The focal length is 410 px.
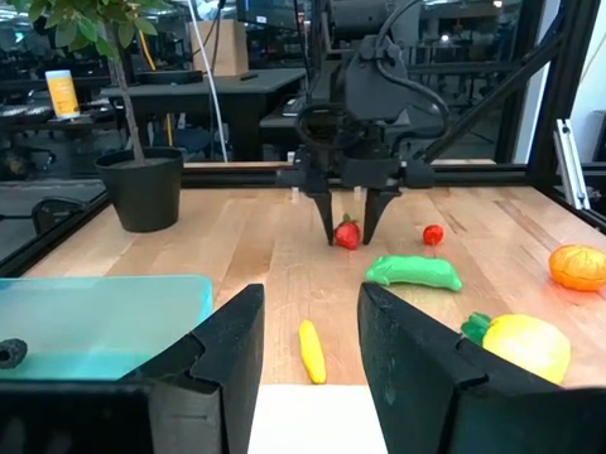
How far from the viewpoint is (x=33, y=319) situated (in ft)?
1.06

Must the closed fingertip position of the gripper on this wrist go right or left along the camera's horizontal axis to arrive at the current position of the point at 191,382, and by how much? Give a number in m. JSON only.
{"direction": "left", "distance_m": 0.019}

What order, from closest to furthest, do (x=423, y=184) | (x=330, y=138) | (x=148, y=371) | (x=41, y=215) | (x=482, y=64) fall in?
1. (x=148, y=371)
2. (x=330, y=138)
3. (x=423, y=184)
4. (x=41, y=215)
5. (x=482, y=64)

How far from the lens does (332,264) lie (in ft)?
1.58

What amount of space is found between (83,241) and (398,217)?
1.468 ft

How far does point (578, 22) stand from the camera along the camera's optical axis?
0.62 meters

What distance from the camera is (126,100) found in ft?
1.73

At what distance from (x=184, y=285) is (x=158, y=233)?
278 mm

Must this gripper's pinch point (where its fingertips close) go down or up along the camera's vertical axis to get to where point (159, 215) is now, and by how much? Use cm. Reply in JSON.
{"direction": "up", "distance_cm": 3.7}

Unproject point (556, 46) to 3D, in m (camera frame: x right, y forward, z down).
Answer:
(0.384, 0.644, -0.275)

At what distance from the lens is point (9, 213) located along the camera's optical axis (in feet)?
9.68

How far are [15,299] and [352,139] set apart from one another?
0.35 metres

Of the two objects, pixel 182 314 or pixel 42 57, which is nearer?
pixel 182 314

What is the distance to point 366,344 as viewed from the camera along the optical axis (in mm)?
96

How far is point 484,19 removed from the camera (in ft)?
12.07

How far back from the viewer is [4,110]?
203.0 cm

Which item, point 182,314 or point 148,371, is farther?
point 182,314

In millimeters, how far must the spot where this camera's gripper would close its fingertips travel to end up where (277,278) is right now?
349

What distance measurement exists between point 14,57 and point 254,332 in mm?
4338

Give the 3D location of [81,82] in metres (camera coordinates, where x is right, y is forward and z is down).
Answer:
(-1.215, 2.160, -0.793)

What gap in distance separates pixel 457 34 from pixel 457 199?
3684 mm

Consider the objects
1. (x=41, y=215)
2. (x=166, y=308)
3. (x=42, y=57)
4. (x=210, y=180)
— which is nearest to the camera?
(x=166, y=308)

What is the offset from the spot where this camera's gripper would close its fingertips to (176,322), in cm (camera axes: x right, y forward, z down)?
(-10.6, 21.6, 5.7)

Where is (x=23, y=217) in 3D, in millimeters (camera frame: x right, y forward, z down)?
(-2093, 2908, -71)

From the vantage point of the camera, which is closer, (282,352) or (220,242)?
(282,352)

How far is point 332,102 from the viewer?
42.0 centimetres

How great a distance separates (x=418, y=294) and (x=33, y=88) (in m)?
3.82
